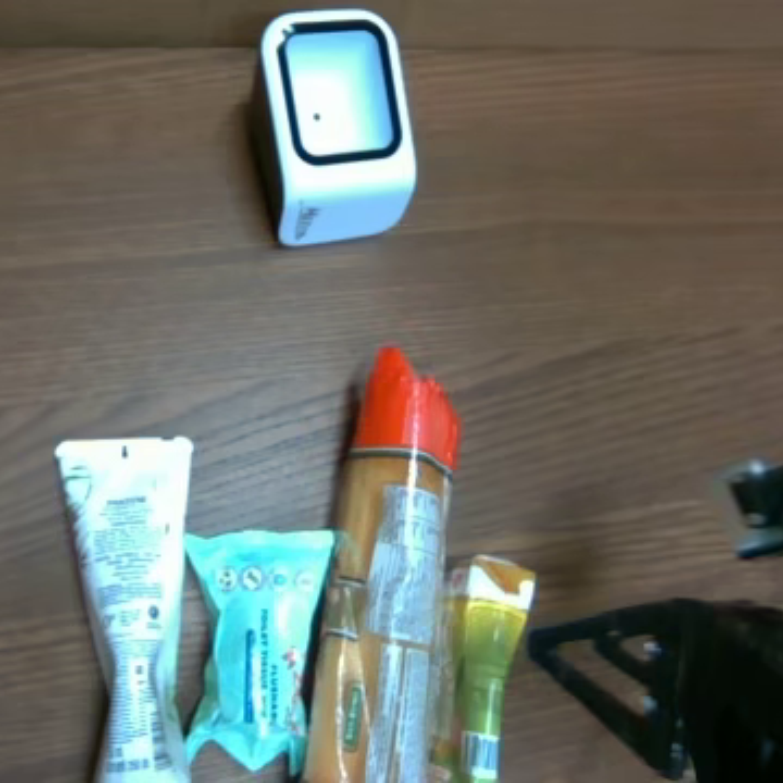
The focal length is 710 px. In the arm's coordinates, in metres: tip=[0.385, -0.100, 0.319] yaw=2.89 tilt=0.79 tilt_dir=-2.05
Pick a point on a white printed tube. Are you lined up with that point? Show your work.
White printed tube: at (125, 477)
Where the gripper would land if lowered straight down: (169, 624)
Gap right in the image ≈ -0.029 m
Gap up in the image ≈ 0.079 m
Image right, in the arm's axes = (cos(yaw), sin(yaw)) = (cos(2.89), sin(2.89)) = (-0.969, 0.249)
Image up, in the arm's axes = (-sin(yaw), cos(yaw)) = (-0.249, -0.969)
Move = gap right × image right + gap up × image up = -0.029 × (-0.969, 0.249) + 0.079 × (-0.249, -0.969) = (0.008, -0.084) m
Target = tip + move = (0.385, -0.100) + (0.008, -0.084) = (0.393, -0.184) m
Distance to move = √(0.008² + (-0.084)²) = 0.084 m
Lined up (within 0.02 m)? 0.084 ≥ 0.02, so no
